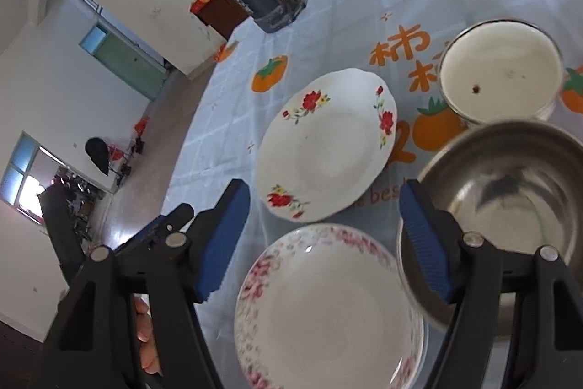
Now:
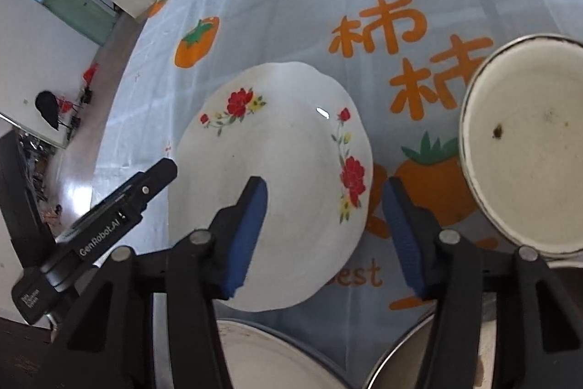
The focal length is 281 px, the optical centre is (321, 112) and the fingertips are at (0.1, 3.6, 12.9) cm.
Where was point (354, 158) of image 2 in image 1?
[386, 111]
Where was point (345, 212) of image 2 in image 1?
[383, 142]
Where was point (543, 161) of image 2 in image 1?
[510, 101]
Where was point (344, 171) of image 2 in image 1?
[382, 121]
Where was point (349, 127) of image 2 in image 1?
[383, 96]
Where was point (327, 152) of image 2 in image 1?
[371, 117]
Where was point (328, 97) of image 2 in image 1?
[370, 84]
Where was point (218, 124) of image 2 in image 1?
[296, 116]
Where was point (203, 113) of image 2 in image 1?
[284, 110]
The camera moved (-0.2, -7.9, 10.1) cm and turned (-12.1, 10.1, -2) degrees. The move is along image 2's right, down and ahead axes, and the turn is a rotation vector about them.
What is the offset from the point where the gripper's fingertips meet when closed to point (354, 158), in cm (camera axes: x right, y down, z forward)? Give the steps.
Match in image 1: (386, 111)
Lens distortion: small
Corrected for the turn = (386, 111) rotated by (12.1, -10.1, 2) degrees = (337, 53)
Parallax in y = 53 - 158 = -105 px
Pixels from centre = 53 - 112 = -59 px
Depth = (focal length * move down - pixels from centre * move ahead) / parallax = (281 * (-7.9) - (-59) * 10.1) / (-105) = (-2219.9 - (-595.9)) / (-105) = -1624 / (-105) = 15.5 cm
Right of the camera = (x - centre x) * depth / focal length = (354 - 321) * 15.5 / 281 = 1.8 cm
Down from the camera = (y - centre y) * depth / focal length = (158 - 112) * 15.5 / 281 = 2.5 cm
From the fingertips = (right, down, depth) - fingertips = (1.8, 2.5, 15.5) - (0.1, 3.6, 12.9) = (1.7, -1.1, 2.6) cm
Between the fingers? no
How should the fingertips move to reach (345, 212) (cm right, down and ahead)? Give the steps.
Match in image 1: (383, 142)
Lens distortion: small
Corrected for the turn = (383, 142) rotated by (12.1, -10.1, 2) degrees = (332, 84)
Parallax in y = 84 - 212 = -128 px
Pixels from centre = 84 - 112 = -28 px
Depth = (focal length * move down - pixels from centre * move ahead) / parallax = (281 * (-7.9) - (-28) * 10.1) / (-128) = (-2219.9 - (-282.8)) / (-128) = -1937.1 / (-128) = 15.1 cm
Right of the camera ~ 1.3 cm
Down from the camera ~ 5.6 cm
From the fingertips = (right, down, depth) - fingertips = (1.3, 5.6, 15.1) - (0.1, 3.6, 12.9) = (1.2, 2.0, 2.2) cm
Between the fingers? no
